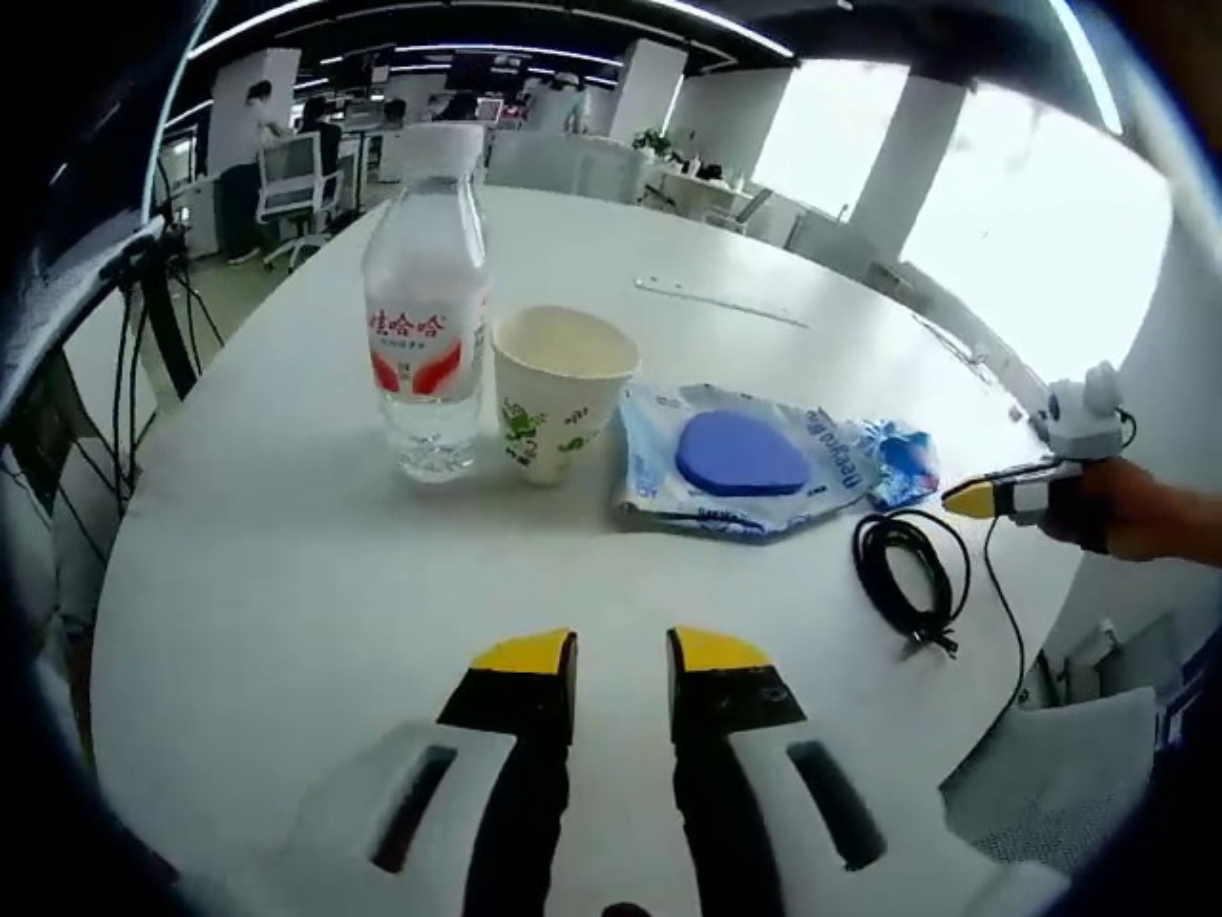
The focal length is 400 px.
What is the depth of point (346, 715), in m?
0.111
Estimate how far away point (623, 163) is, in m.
0.935
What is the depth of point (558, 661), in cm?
9.1
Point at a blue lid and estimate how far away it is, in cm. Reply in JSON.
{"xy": [732, 453], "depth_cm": 26.9}
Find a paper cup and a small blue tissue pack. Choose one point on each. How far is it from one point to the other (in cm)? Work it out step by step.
Paper cup: at (545, 342), depth ≈ 21.1 cm
Small blue tissue pack: at (812, 478), depth ≈ 28.3 cm
Gap in the image plane ≈ 20.2 cm
Depth gap = 28.3 - 21.1 = 7.2 cm
Straight-line distance = √(gap in the image plane² + depth gap²) = √(20.2² + 7.2²) = 21.4 cm
